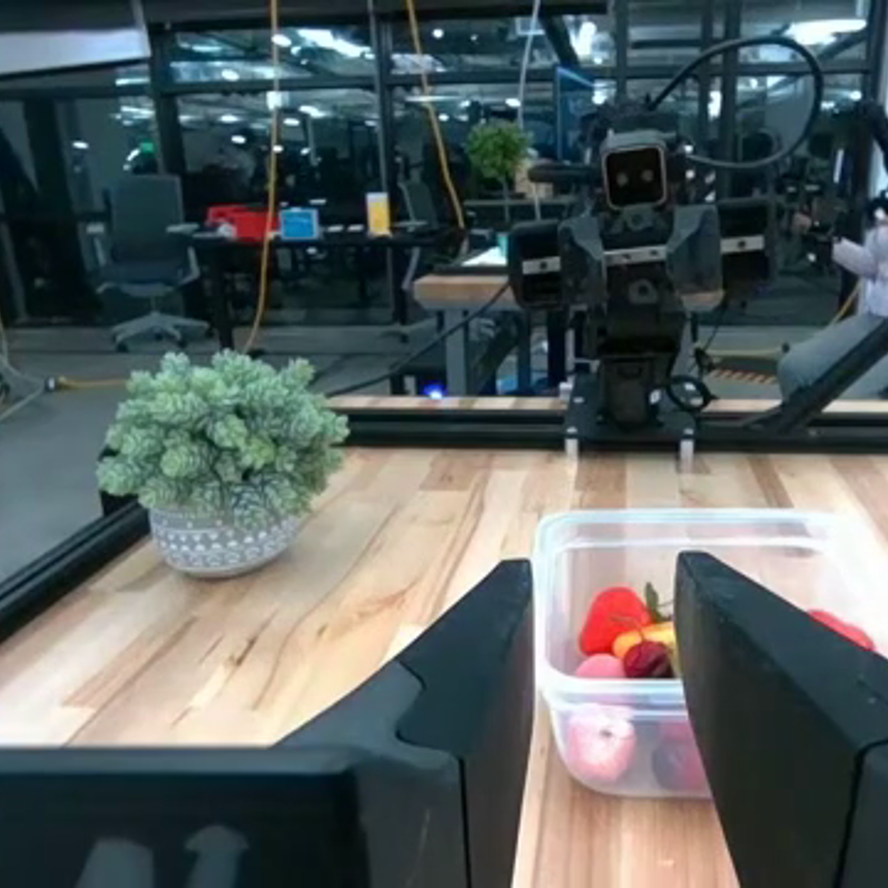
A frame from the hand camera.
**Before grasping, in my camera's picture, do I need to go up or down to point straight at the pink fruit near 603,738? Answer in a sentence.**
I'd say down.

**In this wrist-cam shot, is the produce near 620,615 on the left or the right side of the fingers? Tell me briefly.**
Right, that's it.

**how much up/down does the arm need to go, in the end effector's frame, to face the produce near 620,615 straight on
Tell me briefly.**
Estimate: 6.4 inches down.

**Should the jaws be shifted right to match up with the pink fruit near 603,738?**
yes

**Distance from the jaw tips to the produce near 620,615 along the approach axis? Tell me briefly.**
Roughly 10.3 inches ahead of the tips.

